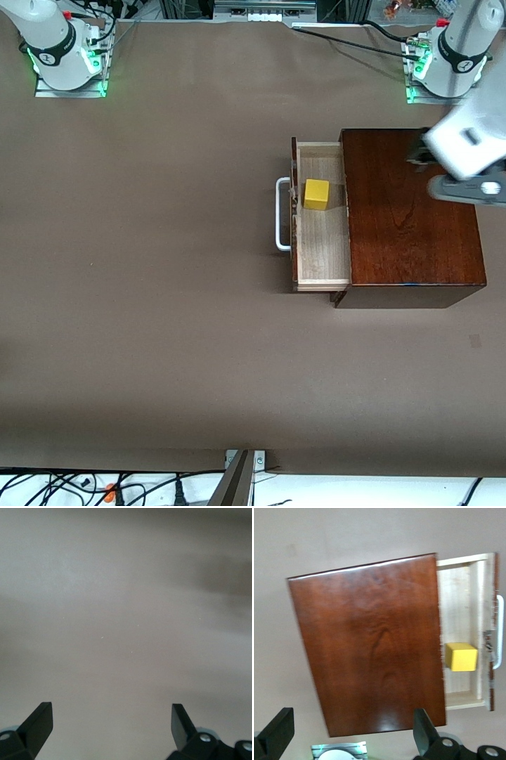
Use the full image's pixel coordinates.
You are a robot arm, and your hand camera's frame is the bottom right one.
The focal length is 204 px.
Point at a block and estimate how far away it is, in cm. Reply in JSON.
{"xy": [461, 656], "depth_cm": 42.1}
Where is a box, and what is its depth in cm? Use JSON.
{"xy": [370, 644], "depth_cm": 37.8}
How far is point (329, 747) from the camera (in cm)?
71.6
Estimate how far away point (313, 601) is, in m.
0.360
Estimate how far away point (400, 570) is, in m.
0.337
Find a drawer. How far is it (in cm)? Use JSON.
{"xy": [462, 596], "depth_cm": 43.5}
